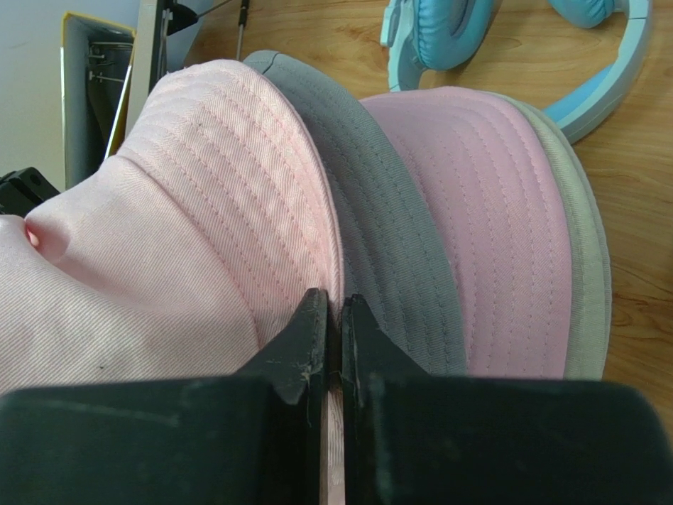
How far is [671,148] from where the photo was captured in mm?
293

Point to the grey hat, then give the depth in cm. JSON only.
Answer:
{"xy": [395, 264], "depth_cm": 14.1}

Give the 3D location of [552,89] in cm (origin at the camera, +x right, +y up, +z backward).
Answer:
(17.0, 12.8, -35.5)

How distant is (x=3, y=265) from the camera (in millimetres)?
128

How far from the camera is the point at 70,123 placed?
514mm

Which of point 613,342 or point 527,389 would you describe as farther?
point 613,342

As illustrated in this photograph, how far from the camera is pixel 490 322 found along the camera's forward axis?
16.7 cm

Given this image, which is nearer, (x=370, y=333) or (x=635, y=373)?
(x=370, y=333)

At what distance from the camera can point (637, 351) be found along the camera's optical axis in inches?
10.69

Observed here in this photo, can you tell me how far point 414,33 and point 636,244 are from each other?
0.23m

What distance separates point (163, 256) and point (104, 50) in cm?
50.7

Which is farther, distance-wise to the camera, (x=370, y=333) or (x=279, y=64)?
(x=279, y=64)

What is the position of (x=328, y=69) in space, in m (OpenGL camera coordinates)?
(-0.009, 0.212, -0.528)

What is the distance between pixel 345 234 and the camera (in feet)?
0.46

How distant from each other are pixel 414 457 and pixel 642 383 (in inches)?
11.81

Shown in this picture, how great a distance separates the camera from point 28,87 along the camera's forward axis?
2.268ft

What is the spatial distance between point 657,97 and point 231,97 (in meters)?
0.31

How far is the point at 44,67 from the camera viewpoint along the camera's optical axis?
0.70m

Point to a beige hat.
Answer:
[586, 253]
